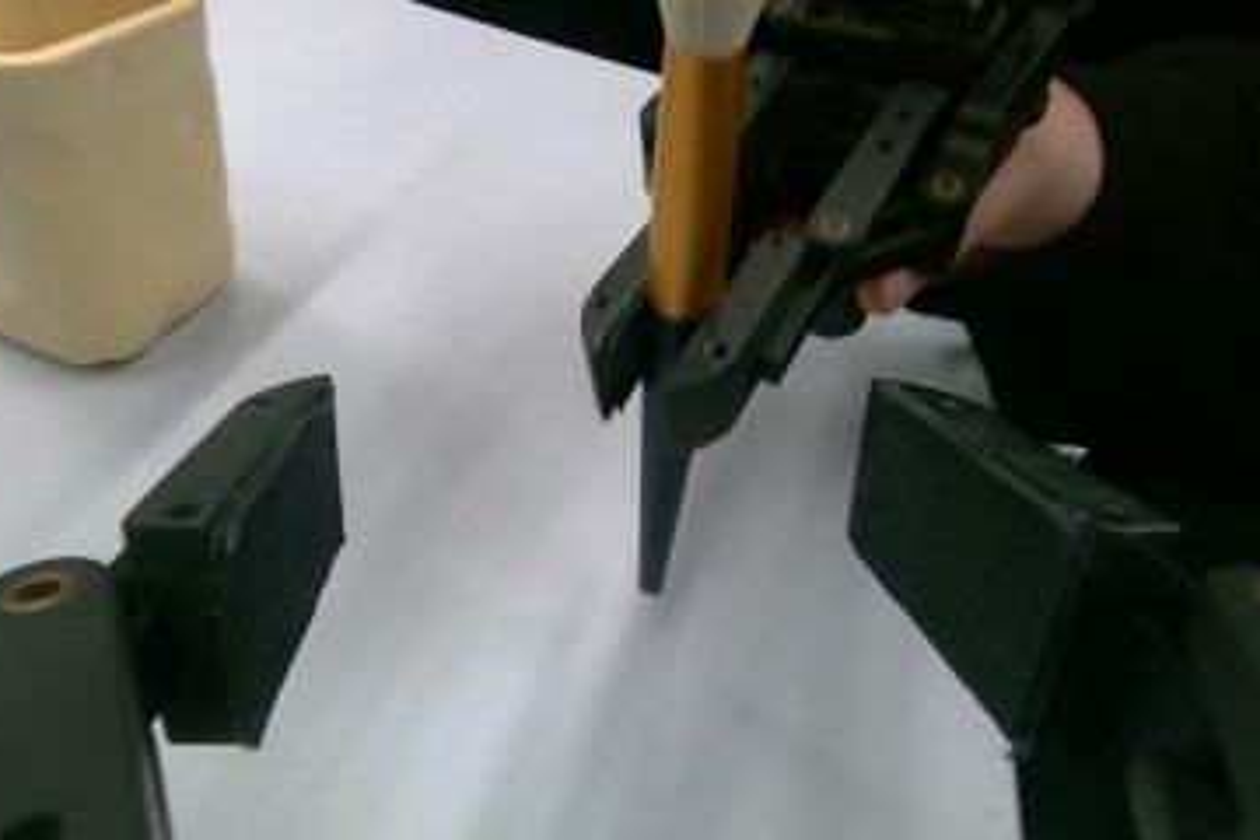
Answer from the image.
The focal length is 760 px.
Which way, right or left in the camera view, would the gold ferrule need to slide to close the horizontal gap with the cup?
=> left
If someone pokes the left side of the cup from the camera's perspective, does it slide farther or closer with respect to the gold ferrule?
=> closer
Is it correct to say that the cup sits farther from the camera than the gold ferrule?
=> yes
